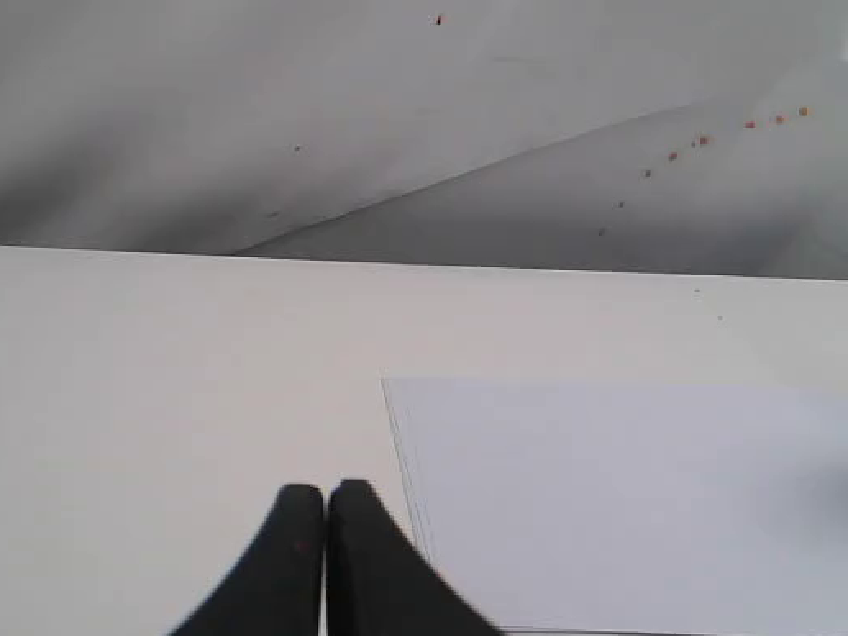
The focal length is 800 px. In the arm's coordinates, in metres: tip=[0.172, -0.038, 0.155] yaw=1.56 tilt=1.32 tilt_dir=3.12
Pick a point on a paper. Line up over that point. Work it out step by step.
Paper: pixel (619, 500)
Spot straight below the gripper: below the picture
Gap right in the picture ≈ 0.178 m
Gap up in the picture ≈ 0.246 m
Picture right, in the arm's axes = (cos(yaw), sin(yaw)) = (cos(1.56), sin(1.56)) = (0.011, 1.000)
Picture up, in the arm's axes = (-sin(yaw), cos(yaw)) = (-1.000, 0.011)
Move = gap right * picture right + gap up * picture up = 0.178 * (0.011, 1.000) + 0.246 * (-1.000, 0.011) = (-0.244, 0.181) m
New position = tip + move = (0.172, -0.038) + (-0.244, 0.181) = (-0.072, 0.143) m
Length of the move = sqrt((-0.244)^2 + 0.181^2) = 0.304 m
Already lined up (within 0.02 m)? 0.304 >= 0.02, so no
